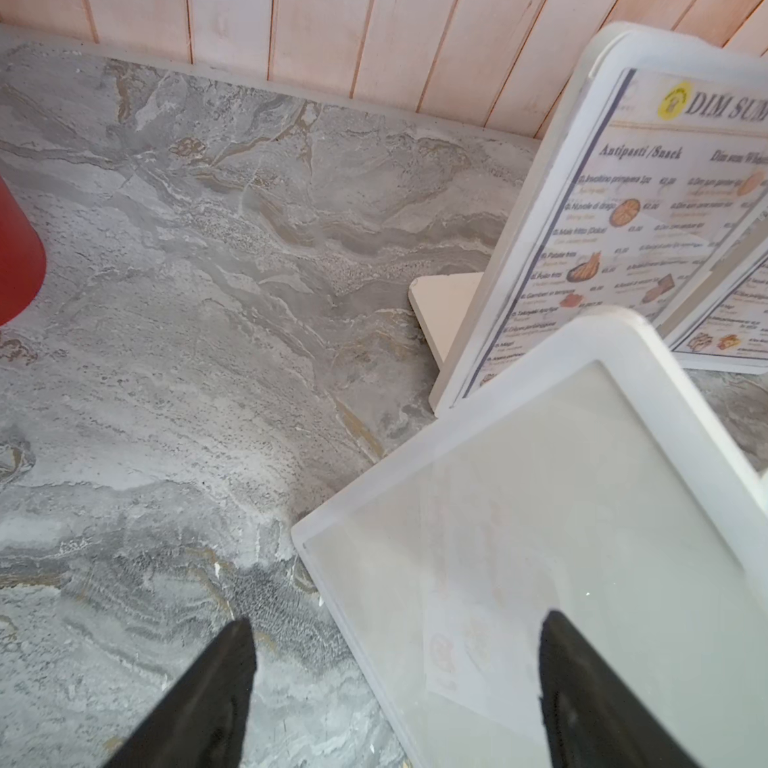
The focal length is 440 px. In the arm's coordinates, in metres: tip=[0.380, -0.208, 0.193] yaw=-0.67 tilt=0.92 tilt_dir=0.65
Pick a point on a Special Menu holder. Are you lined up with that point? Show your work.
Special Menu holder: at (685, 131)
Spot straight below the gripper: (299, 606)
Error right in the image ~ 0.126 m
Error up in the image ~ 0.174 m
Image right, in the arm's axes = (cos(yaw), sin(yaw)) = (cos(-0.67), sin(-0.67)) = (0.784, -0.621)
Image up, in the arm's axes = (-sin(yaw), cos(yaw)) = (0.621, 0.784)
Move = error right * image right + error up * image up = 0.126 * (0.784, -0.621) + 0.174 * (0.621, 0.784) = (0.207, 0.058) m
New position = tip + move = (0.380, -0.208) + (0.207, 0.058) = (0.587, -0.150) m
Length of the move = sqrt(0.207**2 + 0.058**2) = 0.215 m
Lined up (within 0.02 m)? 0.215 >= 0.02, so no
